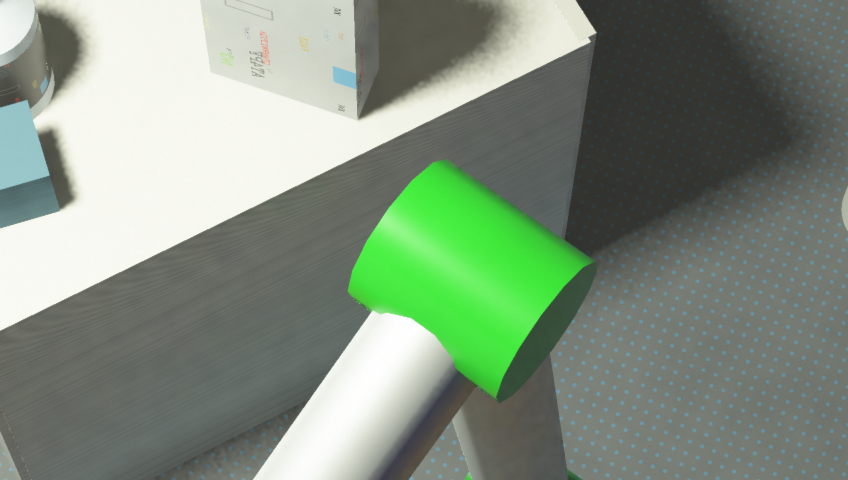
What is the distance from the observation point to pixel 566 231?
191.7 cm

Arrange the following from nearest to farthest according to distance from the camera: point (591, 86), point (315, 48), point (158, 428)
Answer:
point (315, 48), point (158, 428), point (591, 86)

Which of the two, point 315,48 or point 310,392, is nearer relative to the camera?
point 315,48

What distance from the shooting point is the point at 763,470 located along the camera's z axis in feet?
6.049

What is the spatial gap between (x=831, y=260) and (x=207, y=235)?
23.03 inches

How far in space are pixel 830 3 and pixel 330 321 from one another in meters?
0.516

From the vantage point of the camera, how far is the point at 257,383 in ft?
5.835

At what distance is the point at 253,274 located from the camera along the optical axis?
63.21 inches

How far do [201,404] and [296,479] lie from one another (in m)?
0.642

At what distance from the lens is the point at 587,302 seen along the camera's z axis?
189.4cm

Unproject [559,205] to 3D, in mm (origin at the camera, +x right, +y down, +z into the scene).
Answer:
(95, -24, 1781)

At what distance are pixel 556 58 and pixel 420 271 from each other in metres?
0.487

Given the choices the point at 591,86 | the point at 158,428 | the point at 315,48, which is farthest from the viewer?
the point at 591,86

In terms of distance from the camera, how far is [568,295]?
3.629 ft

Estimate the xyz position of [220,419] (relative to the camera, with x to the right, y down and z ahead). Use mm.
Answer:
(-144, 127, 1803)

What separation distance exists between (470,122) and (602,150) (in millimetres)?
385

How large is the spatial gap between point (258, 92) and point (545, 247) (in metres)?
0.482

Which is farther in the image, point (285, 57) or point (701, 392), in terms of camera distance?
point (701, 392)

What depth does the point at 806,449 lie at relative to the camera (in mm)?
1850

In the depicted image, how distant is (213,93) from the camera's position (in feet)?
5.069

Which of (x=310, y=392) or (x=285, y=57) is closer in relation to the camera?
(x=285, y=57)

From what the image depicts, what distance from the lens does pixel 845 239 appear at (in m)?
1.916

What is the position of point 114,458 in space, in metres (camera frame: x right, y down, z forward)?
(-0.214, 0.151, 1.761)
